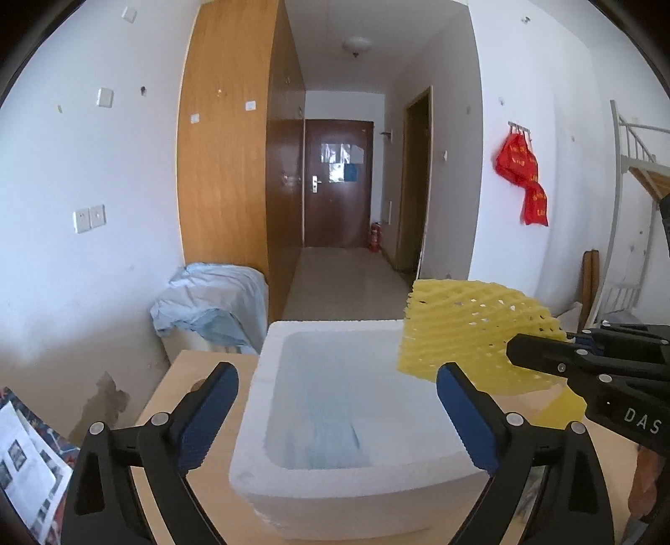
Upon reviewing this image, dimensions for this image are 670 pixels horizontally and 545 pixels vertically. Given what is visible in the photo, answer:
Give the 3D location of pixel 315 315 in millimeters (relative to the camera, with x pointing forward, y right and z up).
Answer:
(2097, -170, -197)

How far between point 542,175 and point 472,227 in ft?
2.382

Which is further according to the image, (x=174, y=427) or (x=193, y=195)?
(x=193, y=195)

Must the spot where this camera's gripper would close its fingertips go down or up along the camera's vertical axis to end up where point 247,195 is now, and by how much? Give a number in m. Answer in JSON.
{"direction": "up", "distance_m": 0.593}

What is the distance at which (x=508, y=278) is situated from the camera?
1.529 meters

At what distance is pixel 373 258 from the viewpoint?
3595 millimetres

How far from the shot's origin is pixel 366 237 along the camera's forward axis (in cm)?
403.7

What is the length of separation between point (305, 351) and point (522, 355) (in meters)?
0.201

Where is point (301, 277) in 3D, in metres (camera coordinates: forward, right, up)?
(2.877, -0.393, 0.161)

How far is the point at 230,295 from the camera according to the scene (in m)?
1.224

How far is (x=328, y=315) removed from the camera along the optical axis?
210.5cm

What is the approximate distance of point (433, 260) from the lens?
205.1 centimetres

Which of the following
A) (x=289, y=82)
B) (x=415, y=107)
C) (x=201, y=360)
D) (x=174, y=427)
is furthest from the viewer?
(x=415, y=107)

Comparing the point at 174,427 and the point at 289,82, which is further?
the point at 289,82

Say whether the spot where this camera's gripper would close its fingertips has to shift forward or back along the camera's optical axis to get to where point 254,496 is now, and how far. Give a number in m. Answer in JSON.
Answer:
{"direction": "back", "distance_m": 0.028}

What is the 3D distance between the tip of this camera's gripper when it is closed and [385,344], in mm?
140

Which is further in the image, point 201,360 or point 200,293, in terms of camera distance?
point 200,293

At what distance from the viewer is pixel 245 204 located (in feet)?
4.530

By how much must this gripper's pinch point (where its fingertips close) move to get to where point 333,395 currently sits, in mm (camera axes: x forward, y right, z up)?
(140, -2, -80)

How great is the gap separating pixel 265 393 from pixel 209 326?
1.083m

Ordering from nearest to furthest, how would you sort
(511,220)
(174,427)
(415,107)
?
(174,427), (511,220), (415,107)

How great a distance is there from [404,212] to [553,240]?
1.687 m

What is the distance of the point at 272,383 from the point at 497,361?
15.4cm

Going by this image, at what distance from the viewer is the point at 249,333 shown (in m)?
1.311

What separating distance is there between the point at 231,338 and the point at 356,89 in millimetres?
3786

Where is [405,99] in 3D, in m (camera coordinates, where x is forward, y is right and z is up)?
(2.307, 0.803, 2.229)

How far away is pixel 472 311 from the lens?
0.130 metres
